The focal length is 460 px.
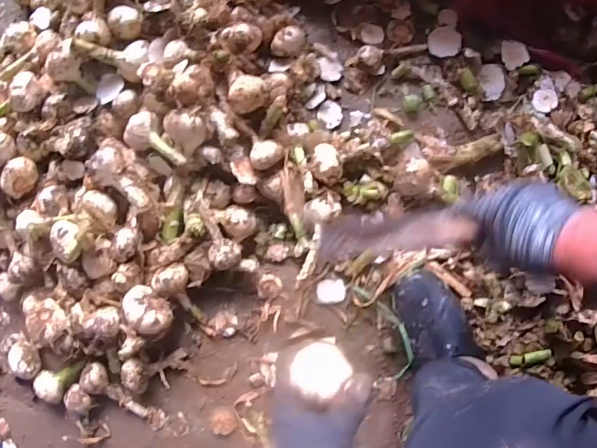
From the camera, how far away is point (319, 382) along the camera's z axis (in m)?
0.322

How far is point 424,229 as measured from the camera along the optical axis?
16.99 inches

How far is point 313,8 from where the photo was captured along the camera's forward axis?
0.614m

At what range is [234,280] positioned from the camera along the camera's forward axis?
619 mm

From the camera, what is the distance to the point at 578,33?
1.806ft

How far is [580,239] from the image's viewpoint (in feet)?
1.102
